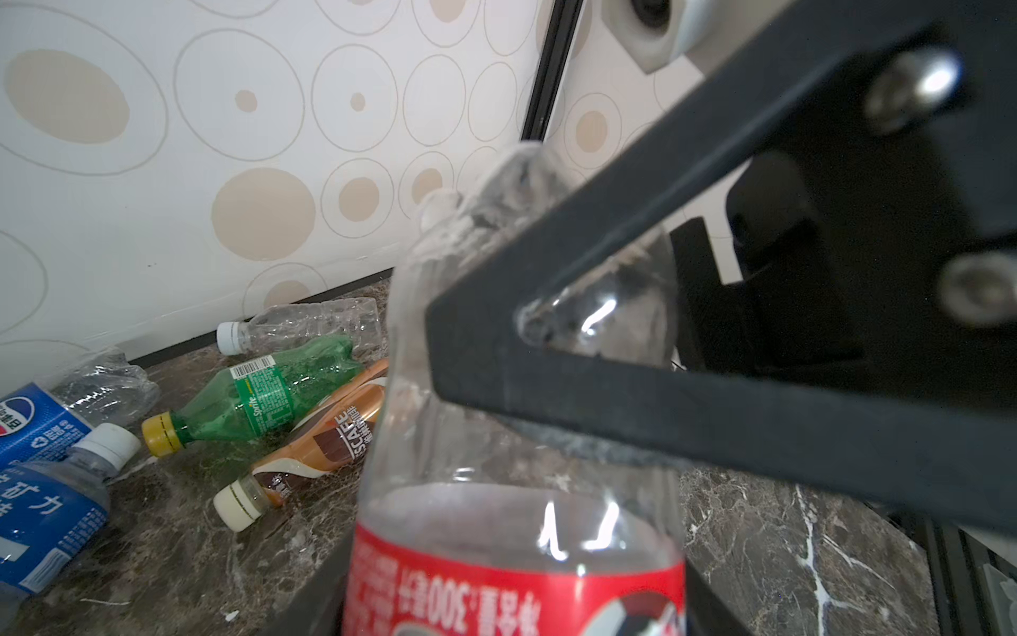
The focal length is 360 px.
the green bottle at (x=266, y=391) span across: 5.9 centimeters
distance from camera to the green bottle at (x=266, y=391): 30.0 centimeters
